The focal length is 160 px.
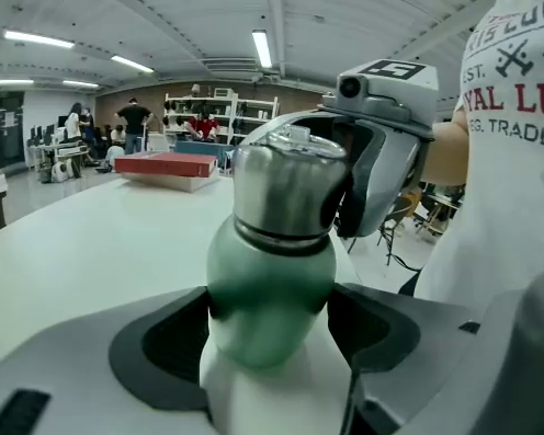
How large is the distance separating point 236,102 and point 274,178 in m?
4.412

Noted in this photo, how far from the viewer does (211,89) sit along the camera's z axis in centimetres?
337.4

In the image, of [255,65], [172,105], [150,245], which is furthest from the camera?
[172,105]

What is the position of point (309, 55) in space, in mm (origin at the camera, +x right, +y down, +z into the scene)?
(787, -3204, 2392)

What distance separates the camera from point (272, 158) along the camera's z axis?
60 millimetres

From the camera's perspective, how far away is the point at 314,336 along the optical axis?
0.124m

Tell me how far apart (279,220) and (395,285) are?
1777 millimetres

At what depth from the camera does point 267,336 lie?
0.305 feet

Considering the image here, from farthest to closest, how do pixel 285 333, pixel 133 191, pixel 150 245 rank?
pixel 133 191 > pixel 150 245 > pixel 285 333

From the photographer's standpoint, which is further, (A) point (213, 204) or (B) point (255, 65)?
(B) point (255, 65)

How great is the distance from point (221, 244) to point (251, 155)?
5.0 centimetres

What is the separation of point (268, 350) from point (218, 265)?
0.074 m

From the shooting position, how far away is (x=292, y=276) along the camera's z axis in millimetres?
77

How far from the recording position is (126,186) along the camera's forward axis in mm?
332

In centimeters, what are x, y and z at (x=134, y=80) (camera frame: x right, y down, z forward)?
(-399.9, -394.7, 298.6)

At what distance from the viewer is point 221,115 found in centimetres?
354.2

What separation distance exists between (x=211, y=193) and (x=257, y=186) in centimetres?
34.6

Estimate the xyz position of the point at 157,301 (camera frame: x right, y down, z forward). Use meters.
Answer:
(-0.061, 0.046, 0.073)

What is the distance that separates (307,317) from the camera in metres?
0.093

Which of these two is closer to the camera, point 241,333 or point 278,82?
point 241,333

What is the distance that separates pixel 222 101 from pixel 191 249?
4446mm

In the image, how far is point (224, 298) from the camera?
0.290 feet

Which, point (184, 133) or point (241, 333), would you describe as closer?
point (241, 333)
